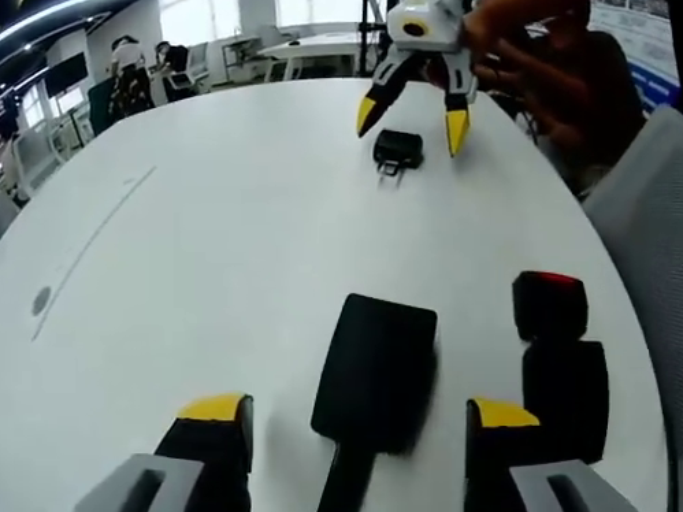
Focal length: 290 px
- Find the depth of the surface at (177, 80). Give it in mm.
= 2866
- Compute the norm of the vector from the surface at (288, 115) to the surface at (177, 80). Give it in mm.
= 3847
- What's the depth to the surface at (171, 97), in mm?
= 3024
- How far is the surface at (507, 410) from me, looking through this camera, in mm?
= 89
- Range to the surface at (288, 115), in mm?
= 429
